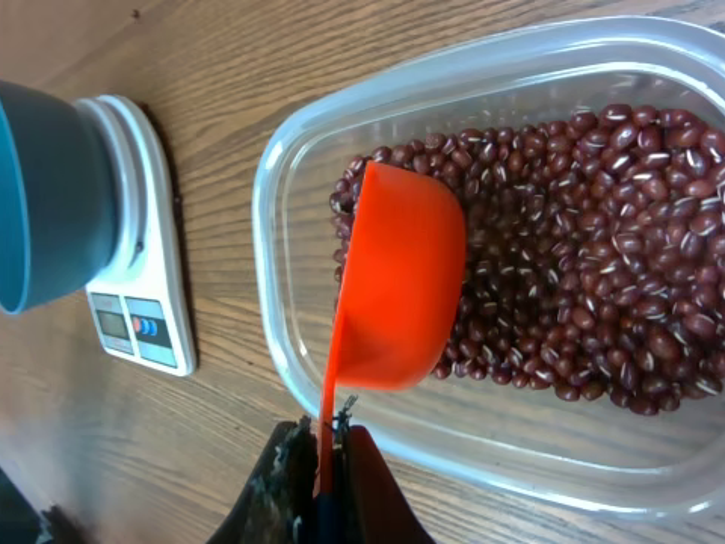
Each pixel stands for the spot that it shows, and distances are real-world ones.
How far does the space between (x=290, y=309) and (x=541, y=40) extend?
4.86 inches

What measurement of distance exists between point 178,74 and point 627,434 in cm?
33.5

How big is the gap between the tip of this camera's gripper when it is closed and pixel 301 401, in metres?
0.09

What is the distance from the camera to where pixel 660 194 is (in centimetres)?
13.6

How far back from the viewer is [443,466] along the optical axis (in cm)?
14.6

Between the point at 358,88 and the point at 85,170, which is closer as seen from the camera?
the point at 358,88

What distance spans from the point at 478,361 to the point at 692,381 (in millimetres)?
67

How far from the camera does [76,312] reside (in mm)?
534

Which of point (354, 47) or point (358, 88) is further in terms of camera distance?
point (354, 47)

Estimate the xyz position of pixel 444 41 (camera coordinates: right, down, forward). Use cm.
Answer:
(3.4, -9.7, 20.7)

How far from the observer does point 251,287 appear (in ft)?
1.03

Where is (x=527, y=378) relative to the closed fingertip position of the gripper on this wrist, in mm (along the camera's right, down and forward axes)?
(62, 2, 76)

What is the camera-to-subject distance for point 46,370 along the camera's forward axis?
0.65 meters

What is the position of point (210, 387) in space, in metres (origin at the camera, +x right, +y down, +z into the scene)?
(-0.115, 0.088, 0.366)

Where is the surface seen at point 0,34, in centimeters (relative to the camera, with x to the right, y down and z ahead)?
(-44.9, -29.5, 57.8)

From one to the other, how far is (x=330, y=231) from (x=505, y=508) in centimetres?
14.3

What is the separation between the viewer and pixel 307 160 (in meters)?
0.18

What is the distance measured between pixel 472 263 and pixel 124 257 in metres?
0.28

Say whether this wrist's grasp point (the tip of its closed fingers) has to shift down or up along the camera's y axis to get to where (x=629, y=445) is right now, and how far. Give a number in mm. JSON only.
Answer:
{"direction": "down", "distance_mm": 27}

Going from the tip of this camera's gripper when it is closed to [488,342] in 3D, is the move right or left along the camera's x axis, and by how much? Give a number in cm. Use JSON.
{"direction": "right", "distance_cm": 5.0}

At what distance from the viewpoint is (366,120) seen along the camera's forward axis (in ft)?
0.52

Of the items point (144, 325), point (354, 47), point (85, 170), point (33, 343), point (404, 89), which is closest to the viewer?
point (404, 89)

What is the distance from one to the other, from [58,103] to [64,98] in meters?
0.19

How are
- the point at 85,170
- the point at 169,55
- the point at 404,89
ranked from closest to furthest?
1. the point at 404,89
2. the point at 85,170
3. the point at 169,55

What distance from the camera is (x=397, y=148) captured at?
0.18 metres

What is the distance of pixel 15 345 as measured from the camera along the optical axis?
0.73m

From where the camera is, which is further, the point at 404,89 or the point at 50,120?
the point at 50,120
